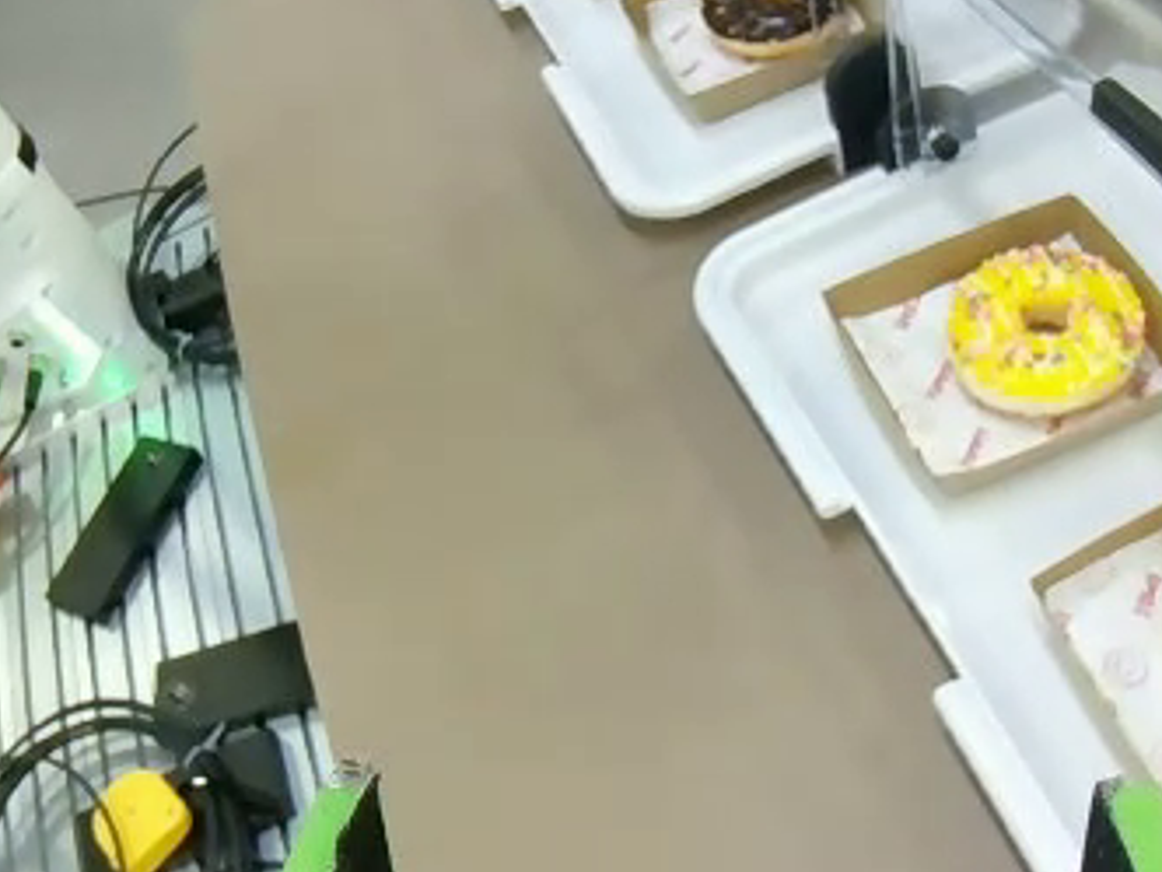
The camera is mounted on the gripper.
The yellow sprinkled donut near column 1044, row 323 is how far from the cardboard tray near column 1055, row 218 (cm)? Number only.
6

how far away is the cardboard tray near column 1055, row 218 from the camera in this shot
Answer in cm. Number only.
62

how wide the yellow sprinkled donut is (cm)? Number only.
9

